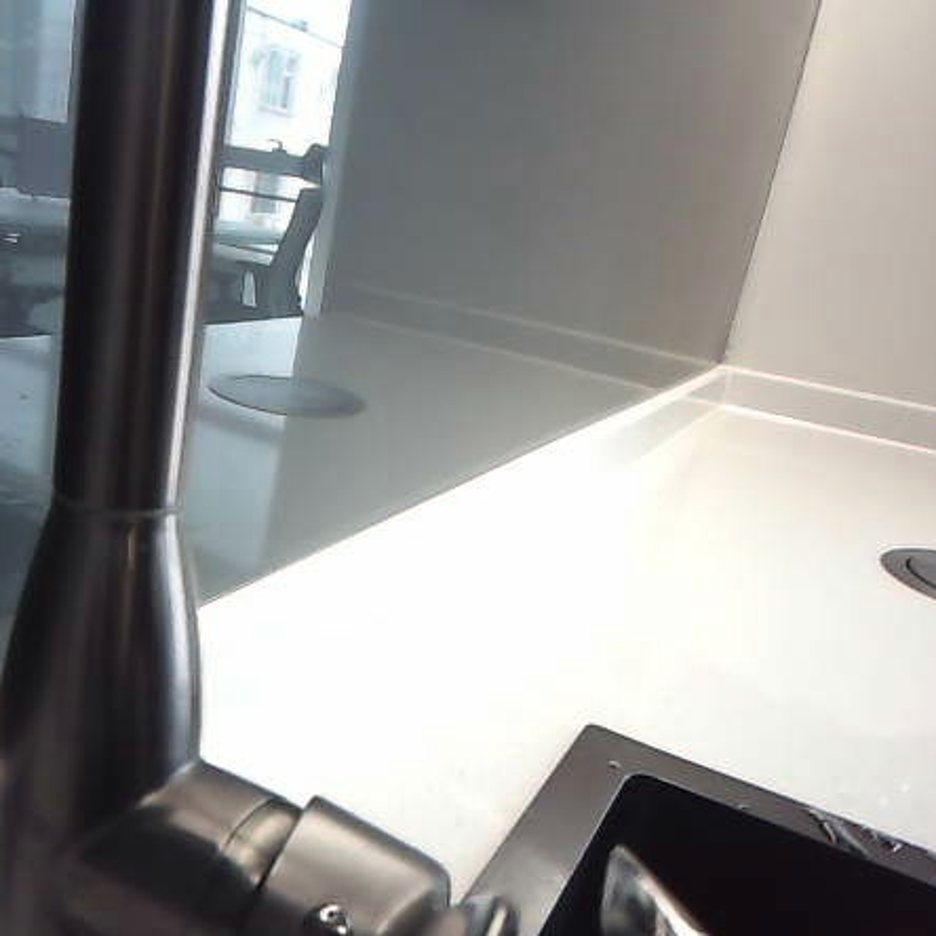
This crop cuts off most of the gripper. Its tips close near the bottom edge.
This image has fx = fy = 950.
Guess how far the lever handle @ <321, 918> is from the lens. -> I'd say 0.158 m.
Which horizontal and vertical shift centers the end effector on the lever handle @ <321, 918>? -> 0.006 m to the right and 0.056 m down, then it's aligned.
